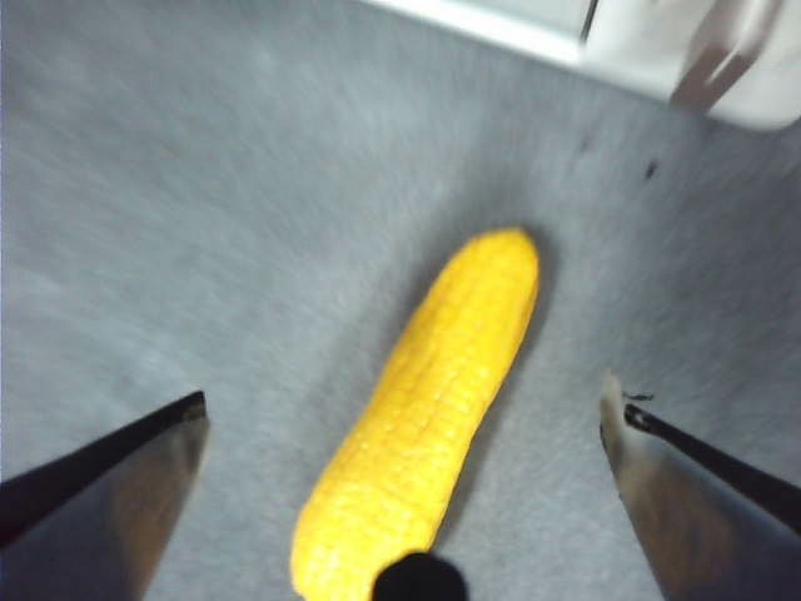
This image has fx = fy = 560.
Exercise: find the lateral displacement from the fingertips to the corn near column 377, row 506. Tell me briefly. -> Roughly 9 millimeters left.
Operator here: in the gripper camera, should I jog up or down to aim at the corn near column 377, row 506? Tell me briefly. -> Looks like down.
